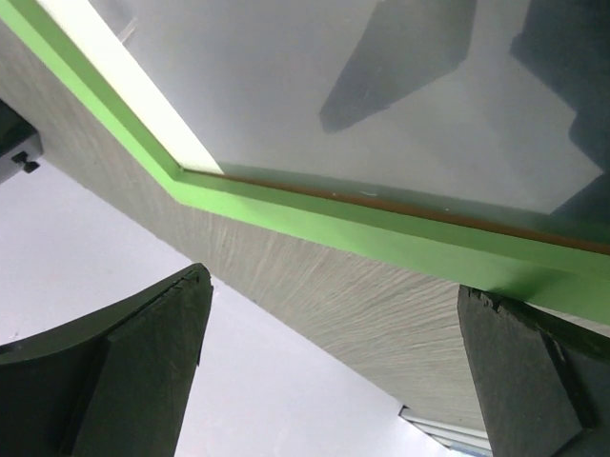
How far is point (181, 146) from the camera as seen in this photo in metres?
0.174

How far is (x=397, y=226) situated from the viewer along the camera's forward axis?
0.121 m

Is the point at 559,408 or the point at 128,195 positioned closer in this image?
the point at 559,408

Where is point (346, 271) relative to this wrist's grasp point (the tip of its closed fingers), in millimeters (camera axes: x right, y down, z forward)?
(12, 5, 75)

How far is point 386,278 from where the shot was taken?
199mm

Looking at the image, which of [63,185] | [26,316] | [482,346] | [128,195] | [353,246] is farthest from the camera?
[63,185]

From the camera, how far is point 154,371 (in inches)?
4.24

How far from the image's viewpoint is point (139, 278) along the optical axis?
504 mm

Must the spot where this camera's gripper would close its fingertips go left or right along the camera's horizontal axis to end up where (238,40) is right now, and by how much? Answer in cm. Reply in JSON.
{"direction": "left", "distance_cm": 2.8}

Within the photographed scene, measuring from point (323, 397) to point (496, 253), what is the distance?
0.449 m

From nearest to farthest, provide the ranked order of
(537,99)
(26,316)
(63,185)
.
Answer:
1. (537,99)
2. (26,316)
3. (63,185)

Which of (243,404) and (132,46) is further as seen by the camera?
(243,404)

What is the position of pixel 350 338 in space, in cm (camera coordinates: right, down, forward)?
(3.9, 9.2, 34.3)

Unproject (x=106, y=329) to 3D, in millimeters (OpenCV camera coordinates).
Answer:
(-42, 22, 92)

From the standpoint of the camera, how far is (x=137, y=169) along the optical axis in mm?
294

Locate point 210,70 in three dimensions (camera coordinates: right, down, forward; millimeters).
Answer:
(-28, -47, 126)

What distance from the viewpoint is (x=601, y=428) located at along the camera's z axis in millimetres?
64

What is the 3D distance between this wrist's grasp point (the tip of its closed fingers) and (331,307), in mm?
153

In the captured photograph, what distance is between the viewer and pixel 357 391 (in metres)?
0.513

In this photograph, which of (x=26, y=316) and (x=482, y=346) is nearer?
(x=482, y=346)

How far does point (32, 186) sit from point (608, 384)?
58.6cm

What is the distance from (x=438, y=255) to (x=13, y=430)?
3.92 inches

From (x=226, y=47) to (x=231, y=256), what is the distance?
0.242 metres

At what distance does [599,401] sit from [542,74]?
0.058 metres

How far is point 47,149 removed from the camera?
0.406 metres

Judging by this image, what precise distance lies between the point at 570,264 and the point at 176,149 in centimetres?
15.3

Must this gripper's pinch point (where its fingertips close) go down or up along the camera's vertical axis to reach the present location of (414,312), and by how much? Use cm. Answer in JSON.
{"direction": "down", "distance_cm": 2.6}
